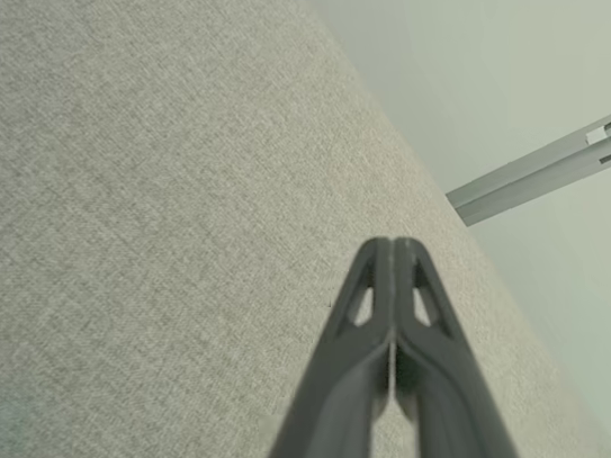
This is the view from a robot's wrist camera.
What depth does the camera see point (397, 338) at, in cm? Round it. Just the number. 8
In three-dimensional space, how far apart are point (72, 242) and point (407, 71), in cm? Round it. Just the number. 61
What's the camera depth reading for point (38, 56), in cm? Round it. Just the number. 19
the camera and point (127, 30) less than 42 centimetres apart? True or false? True
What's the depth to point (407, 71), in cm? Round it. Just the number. 71
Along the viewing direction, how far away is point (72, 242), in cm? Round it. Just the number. 17
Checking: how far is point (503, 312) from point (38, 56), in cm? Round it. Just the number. 38
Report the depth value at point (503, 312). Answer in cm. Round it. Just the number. 44
